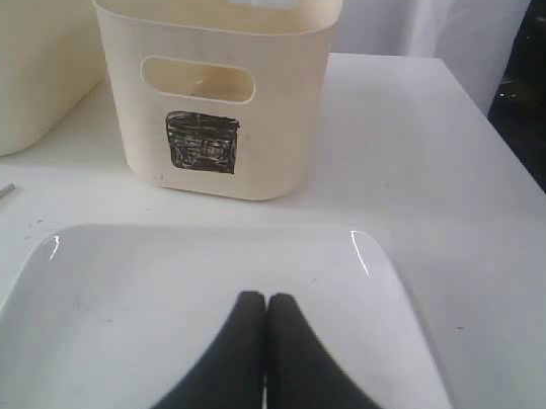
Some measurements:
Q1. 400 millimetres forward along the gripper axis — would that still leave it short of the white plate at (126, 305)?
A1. No

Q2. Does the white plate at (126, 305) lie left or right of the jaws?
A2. For the white plate at (126, 305), it's left.

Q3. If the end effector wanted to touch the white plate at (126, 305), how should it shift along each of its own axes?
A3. It's 89 millimetres to the left, 112 millimetres down and 183 millimetres forward.

